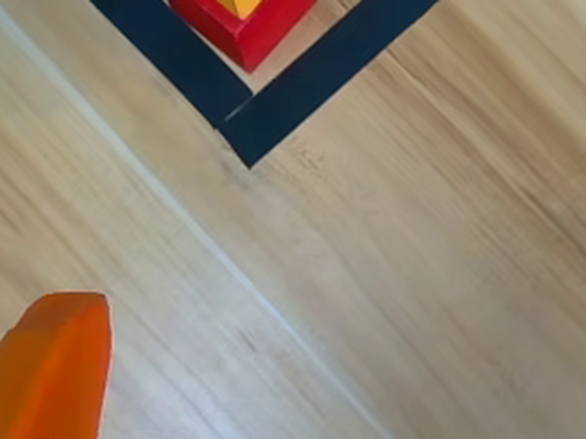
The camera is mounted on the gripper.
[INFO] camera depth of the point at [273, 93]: 325 millimeters
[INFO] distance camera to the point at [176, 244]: 318 millimeters
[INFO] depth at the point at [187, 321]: 313 millimeters
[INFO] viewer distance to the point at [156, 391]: 310 millimeters
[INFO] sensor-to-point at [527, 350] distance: 302 millimeters
